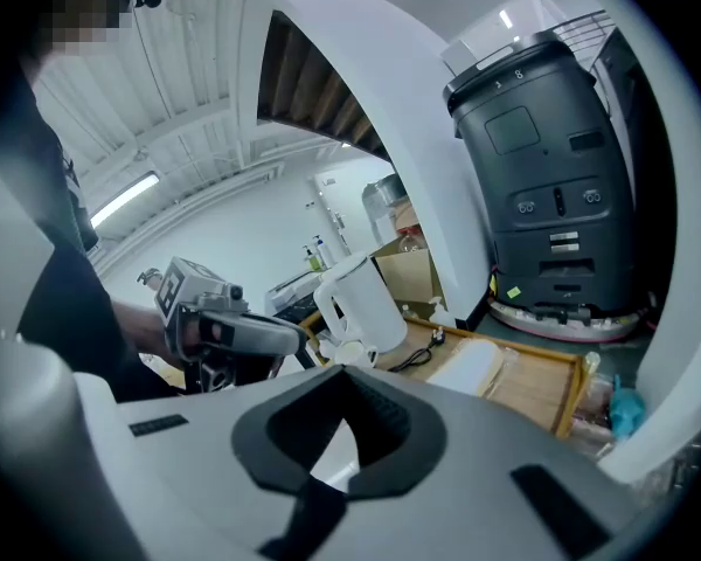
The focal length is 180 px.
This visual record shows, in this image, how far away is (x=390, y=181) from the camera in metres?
1.762

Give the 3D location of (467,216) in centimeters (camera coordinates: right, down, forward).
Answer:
(57.0, -31.1, 74.5)

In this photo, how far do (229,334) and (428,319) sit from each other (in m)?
0.833

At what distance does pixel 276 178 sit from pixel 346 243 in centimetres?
185.8

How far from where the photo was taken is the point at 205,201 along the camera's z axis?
227.4 centimetres

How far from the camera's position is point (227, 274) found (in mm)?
2646

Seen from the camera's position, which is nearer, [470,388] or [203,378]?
[203,378]

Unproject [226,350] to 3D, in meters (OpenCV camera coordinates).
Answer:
(-0.132, 0.074, 0.158)

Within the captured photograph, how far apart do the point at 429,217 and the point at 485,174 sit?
10.79 inches

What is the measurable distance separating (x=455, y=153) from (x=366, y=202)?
1.397 m

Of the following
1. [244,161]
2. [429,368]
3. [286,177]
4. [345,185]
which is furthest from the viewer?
[345,185]

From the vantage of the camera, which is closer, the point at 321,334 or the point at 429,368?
the point at 429,368

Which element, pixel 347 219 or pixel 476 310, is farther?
pixel 347 219

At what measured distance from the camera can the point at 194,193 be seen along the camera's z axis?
2.285 m

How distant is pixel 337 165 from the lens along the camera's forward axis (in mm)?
3394

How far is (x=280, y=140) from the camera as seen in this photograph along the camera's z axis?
2.238m

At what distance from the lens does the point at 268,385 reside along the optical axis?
71 millimetres

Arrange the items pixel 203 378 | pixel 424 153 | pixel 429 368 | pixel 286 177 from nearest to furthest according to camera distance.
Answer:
pixel 203 378 < pixel 429 368 < pixel 424 153 < pixel 286 177

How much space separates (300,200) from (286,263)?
124.2 centimetres

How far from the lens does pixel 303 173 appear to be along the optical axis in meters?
3.136

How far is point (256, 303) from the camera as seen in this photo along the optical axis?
2847mm

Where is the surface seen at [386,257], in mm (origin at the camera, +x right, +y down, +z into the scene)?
(207, -133, 1014)

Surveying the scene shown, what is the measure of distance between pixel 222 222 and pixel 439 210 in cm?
330.5
